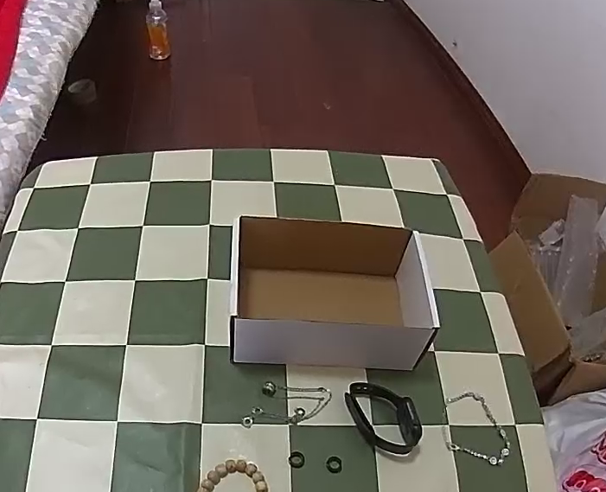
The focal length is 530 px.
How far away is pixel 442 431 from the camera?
46.7cm

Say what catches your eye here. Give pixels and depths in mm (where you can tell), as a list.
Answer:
- delicate beaded chain (482, 426)
- table (63, 290): 520 mm
- black band (385, 416)
- opened carton (559, 290)
- white plastic bag (602, 468): 778 mm
- open white cardboard box (331, 303): 548 mm

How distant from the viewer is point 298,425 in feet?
1.477

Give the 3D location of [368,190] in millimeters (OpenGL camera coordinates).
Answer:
(85, 74, -686)

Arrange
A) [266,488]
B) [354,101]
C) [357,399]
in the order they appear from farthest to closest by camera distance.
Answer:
[354,101] → [357,399] → [266,488]

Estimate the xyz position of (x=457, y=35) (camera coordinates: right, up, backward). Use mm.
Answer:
(604, 829, -1867)

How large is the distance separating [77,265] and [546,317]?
0.826m

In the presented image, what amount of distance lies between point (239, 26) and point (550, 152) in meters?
1.322

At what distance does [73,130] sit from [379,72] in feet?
3.595

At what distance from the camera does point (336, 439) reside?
44.6cm

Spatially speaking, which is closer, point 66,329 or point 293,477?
point 293,477

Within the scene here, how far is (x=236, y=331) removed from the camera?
45.1 cm

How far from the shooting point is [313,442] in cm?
44.2

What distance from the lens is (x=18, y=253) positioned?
1.801ft

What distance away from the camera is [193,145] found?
1461 mm

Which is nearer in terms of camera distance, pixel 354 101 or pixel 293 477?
pixel 293 477

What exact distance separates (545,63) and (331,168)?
3.326 feet

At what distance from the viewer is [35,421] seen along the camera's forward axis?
0.415 m
